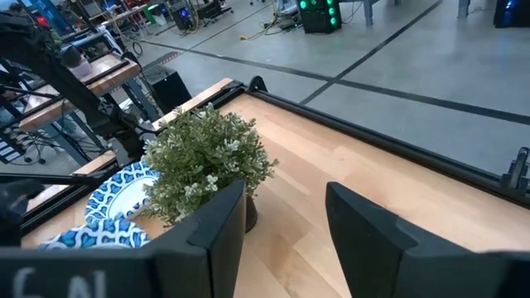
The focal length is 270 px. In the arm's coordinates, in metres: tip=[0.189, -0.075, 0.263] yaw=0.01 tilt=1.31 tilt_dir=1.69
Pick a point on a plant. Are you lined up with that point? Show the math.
Plant: at (207, 161)
Where the gripper would land if it went straight down: below the image
Gap right in the image ~ -0.132 m
Gap up in the image ~ 0.193 m
Image right, in the arm's axes = (cos(yaw), sin(yaw)) = (cos(0.01), sin(0.01)) = (1.000, 0.010)
Image up, in the arm's axes = (-sin(yaw), cos(yaw)) = (-0.010, 1.000)
Move = gap right * image right + gap up * image up = -0.132 * (1.000, 0.010) + 0.193 * (-0.010, 1.000) = (-0.134, 0.192) m
Target = tip + move = (0.189, -0.075) + (-0.134, 0.192) = (0.055, 0.117) m
Length of the move = sqrt((-0.134)**2 + 0.192**2) = 0.234 m
Lined up (within 0.02 m)? 0.234 >= 0.02, so no
